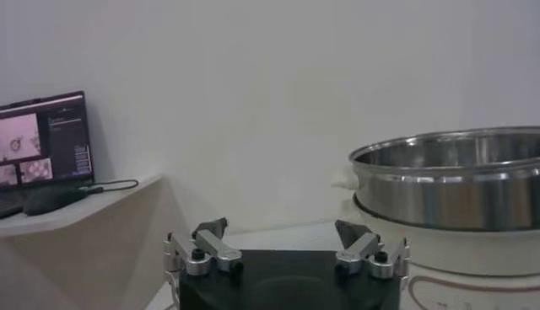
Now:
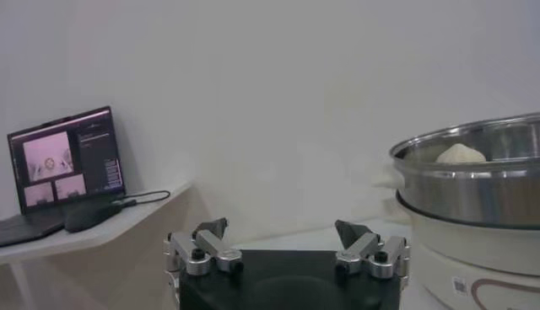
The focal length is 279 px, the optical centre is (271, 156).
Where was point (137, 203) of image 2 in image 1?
[103, 190]
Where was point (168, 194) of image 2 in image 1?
[136, 183]
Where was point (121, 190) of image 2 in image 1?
[90, 177]
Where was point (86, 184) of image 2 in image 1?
[53, 169]
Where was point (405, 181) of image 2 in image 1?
[359, 183]
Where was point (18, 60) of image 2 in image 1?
out of view
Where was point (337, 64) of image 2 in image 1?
[312, 68]
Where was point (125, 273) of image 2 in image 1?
[89, 262]
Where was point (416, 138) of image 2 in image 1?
[376, 144]
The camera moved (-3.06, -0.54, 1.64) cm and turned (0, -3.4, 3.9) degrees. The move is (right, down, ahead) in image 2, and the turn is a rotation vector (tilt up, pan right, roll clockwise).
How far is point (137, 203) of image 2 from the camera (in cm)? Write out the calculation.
Match in image 1: (103, 190)
Lens distortion: small
Corrected for the turn = (103, 190) rotated by (0, 3.4, -3.9) degrees = (127, 199)
Parallax in x = 127 - 137 = -10 px
Pixels from centre = 127 - 271 = -144 px
Depth = (focal length · move right - pixels from centre · move ahead) / parallax = (279 · (-3.06) - (-144) · 1.64) / (-10) = (-853.74 - (-236.16)) / (-10) = -617.58 / (-10) = 61.8 cm
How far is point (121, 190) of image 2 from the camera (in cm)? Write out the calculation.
Match in image 1: (90, 177)
Lens distortion: small
Corrected for the turn = (90, 177) rotated by (0, 3.4, -3.9) degrees = (114, 188)
Parallax in x = 114 - 121 = -7 px, too small to triangulate
Estimated depth ≈ 77.5 cm
